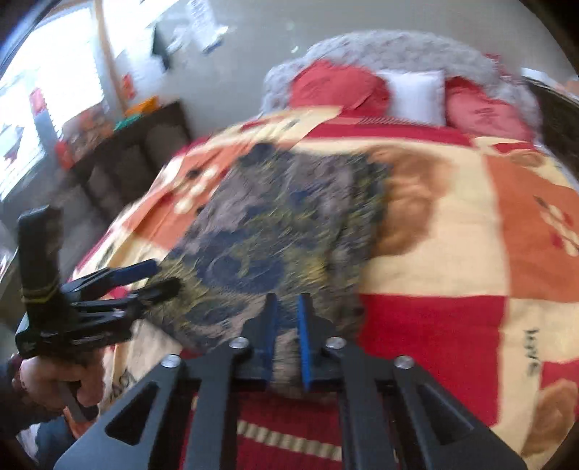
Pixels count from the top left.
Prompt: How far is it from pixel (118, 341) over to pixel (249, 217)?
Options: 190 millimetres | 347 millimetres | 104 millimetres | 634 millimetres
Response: 190 millimetres

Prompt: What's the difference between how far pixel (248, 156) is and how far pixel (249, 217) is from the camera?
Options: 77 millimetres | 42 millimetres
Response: 77 millimetres

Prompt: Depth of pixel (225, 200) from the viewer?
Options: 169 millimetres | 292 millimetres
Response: 292 millimetres

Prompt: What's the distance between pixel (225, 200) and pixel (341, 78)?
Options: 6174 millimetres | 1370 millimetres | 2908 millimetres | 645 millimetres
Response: 645 millimetres

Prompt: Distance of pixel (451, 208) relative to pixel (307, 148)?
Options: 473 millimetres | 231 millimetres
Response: 231 millimetres

